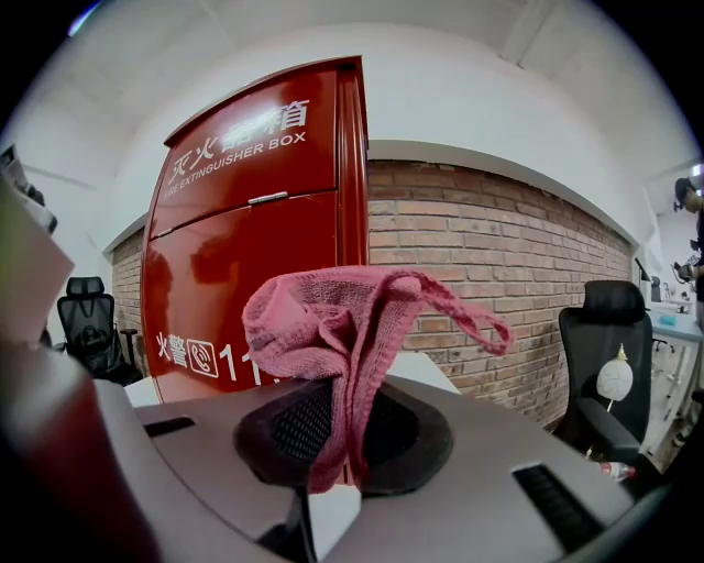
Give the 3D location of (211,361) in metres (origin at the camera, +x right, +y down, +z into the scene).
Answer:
(-0.135, 0.072, 0.126)

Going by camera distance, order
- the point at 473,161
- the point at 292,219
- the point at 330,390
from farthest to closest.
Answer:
1. the point at 473,161
2. the point at 292,219
3. the point at 330,390

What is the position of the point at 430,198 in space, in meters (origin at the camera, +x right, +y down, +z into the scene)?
(0.290, -0.320, 0.525)

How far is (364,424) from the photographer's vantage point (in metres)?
0.079

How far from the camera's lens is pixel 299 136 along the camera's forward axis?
0.378ft

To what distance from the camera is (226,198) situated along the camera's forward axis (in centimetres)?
12.5

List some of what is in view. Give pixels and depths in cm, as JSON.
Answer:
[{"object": "pink cloth", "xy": [337, 322], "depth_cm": 10.0}]

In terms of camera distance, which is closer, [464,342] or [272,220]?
[272,220]

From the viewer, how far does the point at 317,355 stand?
93 millimetres

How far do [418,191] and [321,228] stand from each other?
57.6cm

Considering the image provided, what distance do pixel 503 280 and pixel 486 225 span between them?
21.8 cm

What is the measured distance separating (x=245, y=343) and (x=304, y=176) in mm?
145

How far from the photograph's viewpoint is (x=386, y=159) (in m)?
0.521

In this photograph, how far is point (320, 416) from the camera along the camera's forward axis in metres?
0.078

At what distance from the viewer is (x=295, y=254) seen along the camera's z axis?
0.118 meters

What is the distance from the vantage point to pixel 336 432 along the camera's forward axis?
0.084m

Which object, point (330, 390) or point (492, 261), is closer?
point (330, 390)

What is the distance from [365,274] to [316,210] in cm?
6.3
